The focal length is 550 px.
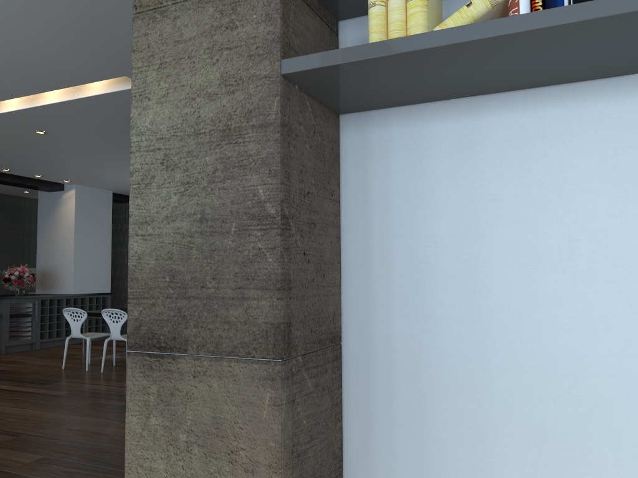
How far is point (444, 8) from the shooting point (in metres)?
1.69

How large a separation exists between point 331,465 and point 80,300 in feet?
32.6

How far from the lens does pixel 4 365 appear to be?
7805mm

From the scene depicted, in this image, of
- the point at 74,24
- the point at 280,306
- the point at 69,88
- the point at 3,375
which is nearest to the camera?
the point at 280,306

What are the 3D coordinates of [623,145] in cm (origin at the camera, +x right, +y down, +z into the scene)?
(81, -25, 146)

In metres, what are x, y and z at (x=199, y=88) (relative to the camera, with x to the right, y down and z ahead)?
(-0.34, -0.42, 1.55)

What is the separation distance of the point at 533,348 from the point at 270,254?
0.77 metres

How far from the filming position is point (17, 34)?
403cm

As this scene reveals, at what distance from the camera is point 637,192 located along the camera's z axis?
1444 millimetres

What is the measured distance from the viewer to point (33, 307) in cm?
956

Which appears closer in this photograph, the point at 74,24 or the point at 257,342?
the point at 257,342

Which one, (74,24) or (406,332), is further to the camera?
(74,24)

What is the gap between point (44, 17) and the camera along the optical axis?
12.4ft

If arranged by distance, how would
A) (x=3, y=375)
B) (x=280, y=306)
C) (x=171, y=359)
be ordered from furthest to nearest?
(x=3, y=375)
(x=171, y=359)
(x=280, y=306)

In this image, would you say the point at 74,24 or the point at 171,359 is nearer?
the point at 171,359

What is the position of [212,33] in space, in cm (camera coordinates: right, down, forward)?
(-30, -57, 154)

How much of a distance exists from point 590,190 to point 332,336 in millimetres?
839

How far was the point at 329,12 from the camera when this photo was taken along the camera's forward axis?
5.77ft

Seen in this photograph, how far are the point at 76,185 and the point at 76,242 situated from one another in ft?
3.56

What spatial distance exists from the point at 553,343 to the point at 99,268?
417 inches

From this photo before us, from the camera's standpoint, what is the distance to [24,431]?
14.5ft

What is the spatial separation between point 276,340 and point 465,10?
0.93 m

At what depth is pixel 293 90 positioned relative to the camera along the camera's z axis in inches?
59.2
